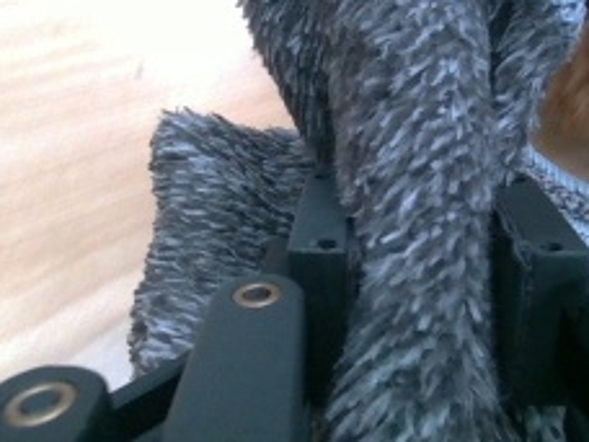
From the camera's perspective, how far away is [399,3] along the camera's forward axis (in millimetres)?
90

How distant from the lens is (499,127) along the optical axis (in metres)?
0.101

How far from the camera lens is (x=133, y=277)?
0.584 feet

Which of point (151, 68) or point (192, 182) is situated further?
point (151, 68)

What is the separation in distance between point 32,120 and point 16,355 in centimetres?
8.5

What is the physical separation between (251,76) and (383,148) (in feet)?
0.481

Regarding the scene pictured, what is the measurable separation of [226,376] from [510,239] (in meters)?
0.046

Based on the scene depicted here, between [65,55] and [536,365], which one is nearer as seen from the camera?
[536,365]

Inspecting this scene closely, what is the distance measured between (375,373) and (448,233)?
0.90 inches

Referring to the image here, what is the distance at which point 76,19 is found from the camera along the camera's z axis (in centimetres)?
23.7

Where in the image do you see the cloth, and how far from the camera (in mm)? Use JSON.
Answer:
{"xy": [414, 169], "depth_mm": 85}

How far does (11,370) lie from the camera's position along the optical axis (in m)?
0.163

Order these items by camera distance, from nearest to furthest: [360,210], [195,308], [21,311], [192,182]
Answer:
[360,210], [195,308], [192,182], [21,311]

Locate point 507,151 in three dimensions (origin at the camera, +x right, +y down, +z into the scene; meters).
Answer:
(0.040, -0.013, 0.101)

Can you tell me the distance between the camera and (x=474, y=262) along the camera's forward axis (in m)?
0.081

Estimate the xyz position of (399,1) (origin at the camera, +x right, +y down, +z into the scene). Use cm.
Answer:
(1.7, -3.6, 9.1)

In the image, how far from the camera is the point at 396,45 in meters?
0.090

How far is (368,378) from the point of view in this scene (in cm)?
7.8
